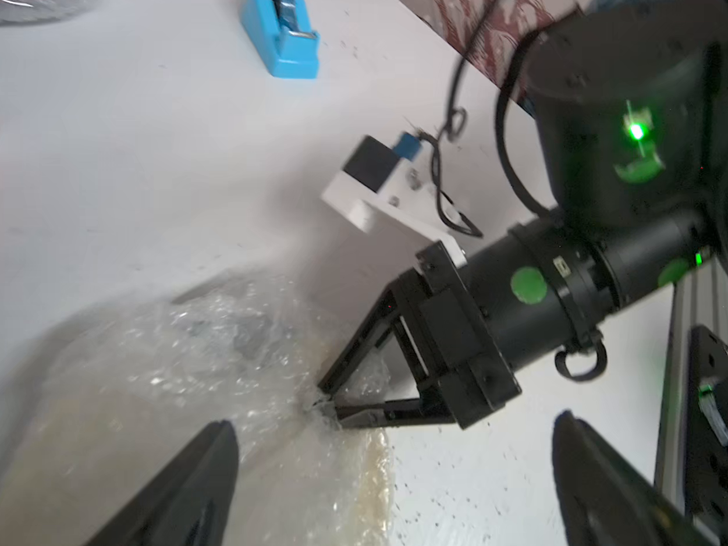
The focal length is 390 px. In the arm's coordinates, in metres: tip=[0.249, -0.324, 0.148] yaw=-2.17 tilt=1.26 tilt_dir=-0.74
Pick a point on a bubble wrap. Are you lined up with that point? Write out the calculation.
Bubble wrap: pixel (227, 351)
Spot straight below the gripper: (280, 521)
Error right in the image: about -0.044 m
Error up in the image: about 0.071 m
Image right, in the arm's axes = (cos(yaw), sin(yaw)) = (cos(-2.17), sin(-2.17)) = (-0.564, -0.826)
Image up, in the arm's axes = (-sin(yaw), cos(yaw)) = (0.826, -0.564)
Move = error right * image right + error up * image up = -0.044 * (-0.564, -0.826) + 0.071 * (0.826, -0.564) = (0.083, -0.004) m
New position = tip + move = (0.249, -0.324) + (0.083, -0.004) = (0.332, -0.328) m
Distance to move = sqrt(0.083^2 + (-0.004)^2) = 0.083 m
Lined up (within 0.02 m)? 0.083 >= 0.02, so no
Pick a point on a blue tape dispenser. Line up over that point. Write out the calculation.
Blue tape dispenser: pixel (273, 17)
Spot straight below the gripper: (280, 521)
Error right in the image: about -0.089 m
Error up in the image: about 0.373 m
Image right, in the arm's axes = (cos(yaw), sin(yaw)) = (cos(-2.17), sin(-2.17)) = (-0.564, -0.826)
Image up, in the arm's axes = (-sin(yaw), cos(yaw)) = (0.826, -0.564)
Move = error right * image right + error up * image up = -0.089 * (-0.564, -0.826) + 0.373 * (0.826, -0.564) = (0.358, -0.137) m
New position = tip + move = (0.249, -0.324) + (0.358, -0.137) = (0.607, -0.461) m
Distance to move = sqrt(0.358^2 + (-0.137)^2) = 0.383 m
Lined up before moving (within 0.02 m)? 0.383 >= 0.02, so no
